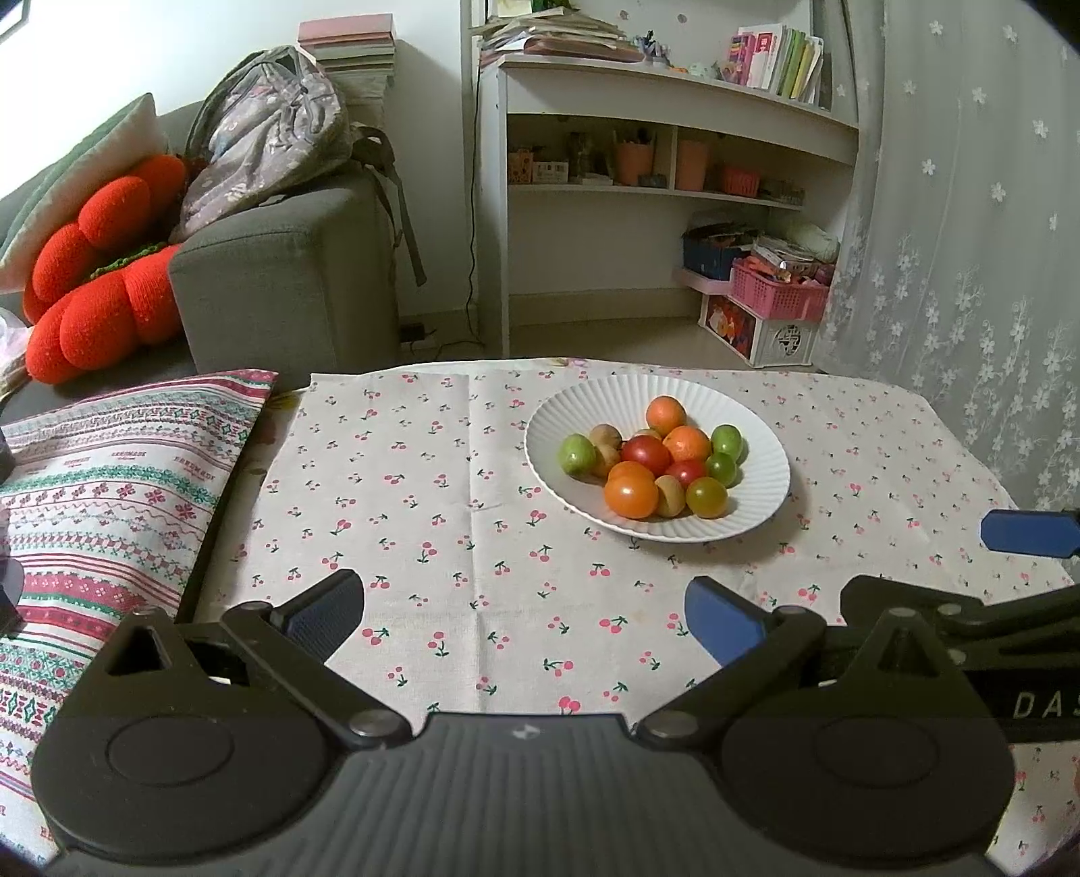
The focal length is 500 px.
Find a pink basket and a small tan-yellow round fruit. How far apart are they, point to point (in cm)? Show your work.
Pink basket: pixel (770, 299), depth ≈ 114.2 cm
Small tan-yellow round fruit: pixel (673, 498), depth ≈ 33.4 cm
Gap across the image ≈ 69.6 cm
Depth gap = 114.2 - 33.4 = 80.8 cm
Straight-line distance = sqrt(gap across the image^2 + depth gap^2) = sqrt(69.6^2 + 80.8^2) = 106.6 cm
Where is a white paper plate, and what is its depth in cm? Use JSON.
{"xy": [616, 400], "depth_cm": 45.1}
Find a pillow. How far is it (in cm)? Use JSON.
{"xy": [110, 494], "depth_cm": 28.7}
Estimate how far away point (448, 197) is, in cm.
116.2
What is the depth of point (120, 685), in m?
0.052
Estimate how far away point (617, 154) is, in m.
1.128
